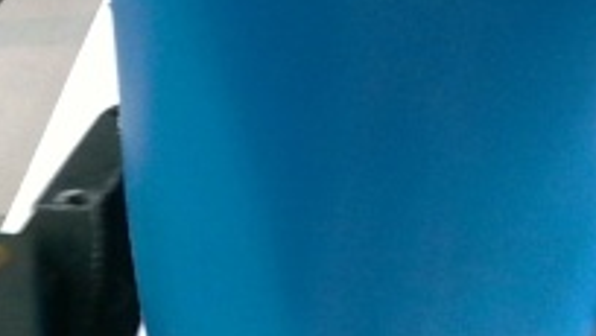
Tell me the distance from the camera to the spot at pixel column 328, row 319. -> Roughly 2.4 inches.
What's the camera's distance to the spot at pixel column 39, row 65? -> Approximately 54.3 inches.
Say how far the spot at pixel column 328, row 319 is from the spot at pixel column 18, row 71. -> Best guess: 57.3 inches.
What's the distance from my viewpoint to the spot at pixel column 33, row 185? -> Depth: 9.4 inches.
